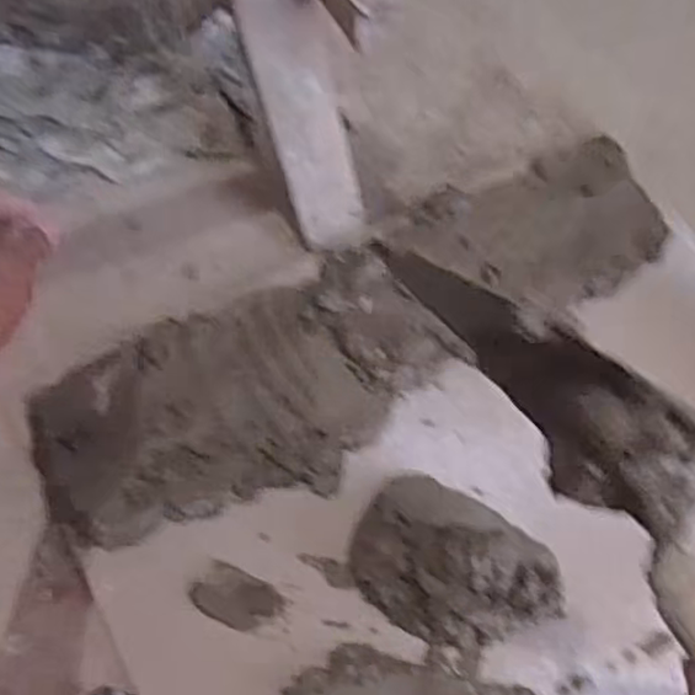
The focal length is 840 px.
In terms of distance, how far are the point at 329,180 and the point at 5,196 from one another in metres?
0.276

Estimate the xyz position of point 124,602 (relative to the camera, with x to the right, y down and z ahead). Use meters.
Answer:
(-0.169, 0.194, 0.617)

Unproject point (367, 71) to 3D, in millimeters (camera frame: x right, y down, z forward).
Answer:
(20, -269, 882)

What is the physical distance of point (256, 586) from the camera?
62.1cm

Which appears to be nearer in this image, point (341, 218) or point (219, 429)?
point (219, 429)

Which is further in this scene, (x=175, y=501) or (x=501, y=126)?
(x=501, y=126)

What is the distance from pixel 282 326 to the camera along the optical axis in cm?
71.1

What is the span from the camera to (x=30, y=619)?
63.2 cm

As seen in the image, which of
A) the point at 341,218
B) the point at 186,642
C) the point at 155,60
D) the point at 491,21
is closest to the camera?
the point at 186,642

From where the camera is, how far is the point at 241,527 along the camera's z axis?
636mm

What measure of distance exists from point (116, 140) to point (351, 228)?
0.793ft

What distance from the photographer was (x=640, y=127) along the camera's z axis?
2.802 feet

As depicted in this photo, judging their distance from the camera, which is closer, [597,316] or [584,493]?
[584,493]

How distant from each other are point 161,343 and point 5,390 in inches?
5.37

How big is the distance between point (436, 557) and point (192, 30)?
0.567 m

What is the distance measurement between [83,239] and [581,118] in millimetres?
491

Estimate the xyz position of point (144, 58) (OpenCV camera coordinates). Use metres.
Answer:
(-0.187, -0.262, 0.825)

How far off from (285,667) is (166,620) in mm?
97

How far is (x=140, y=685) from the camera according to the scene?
0.591 meters

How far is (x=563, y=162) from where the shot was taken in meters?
0.783

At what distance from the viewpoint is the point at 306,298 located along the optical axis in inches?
28.34

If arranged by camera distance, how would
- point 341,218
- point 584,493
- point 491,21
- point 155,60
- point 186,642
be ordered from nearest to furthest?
point 584,493
point 186,642
point 341,218
point 155,60
point 491,21

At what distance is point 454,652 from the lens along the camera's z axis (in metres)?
0.597
